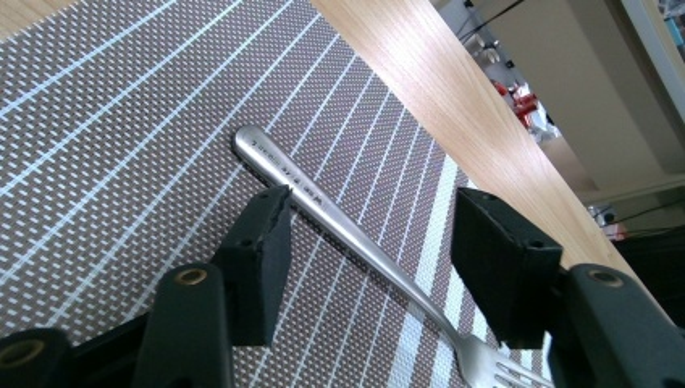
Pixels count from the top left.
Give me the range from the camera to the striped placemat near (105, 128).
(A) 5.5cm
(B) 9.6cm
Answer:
B
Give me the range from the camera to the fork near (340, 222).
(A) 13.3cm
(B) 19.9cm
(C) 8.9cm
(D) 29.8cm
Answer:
A
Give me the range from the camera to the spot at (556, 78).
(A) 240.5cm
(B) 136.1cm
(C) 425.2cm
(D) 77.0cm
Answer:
B
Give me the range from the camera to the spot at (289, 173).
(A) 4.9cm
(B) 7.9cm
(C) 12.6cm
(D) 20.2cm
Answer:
C
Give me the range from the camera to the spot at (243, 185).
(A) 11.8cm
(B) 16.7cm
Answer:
A
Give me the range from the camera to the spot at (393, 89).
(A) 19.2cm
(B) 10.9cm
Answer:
A
